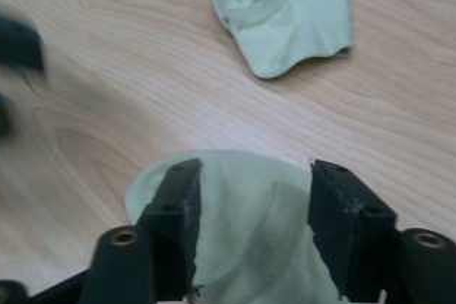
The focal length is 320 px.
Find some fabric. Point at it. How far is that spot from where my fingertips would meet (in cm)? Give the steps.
Where the fingertips would meet: at (249, 190), depth ≈ 11.2 cm
Fabric: at (285, 29), depth ≈ 20.8 cm
Ahead = object depth - fingertip depth = 20.8 - 11.2 = 9.6 cm
Right of the fingertips ≈ 3.1 cm
Down from the fingertips ≈ -10.0 cm
Total distance = sqrt(ahead^2 + right^2 + down^2) = sqrt(9.6^2 + 3.1^2 + (-10.0)^2) = 14.2 cm
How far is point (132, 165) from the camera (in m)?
0.177
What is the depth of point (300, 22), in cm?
21.0
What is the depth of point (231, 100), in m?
0.194
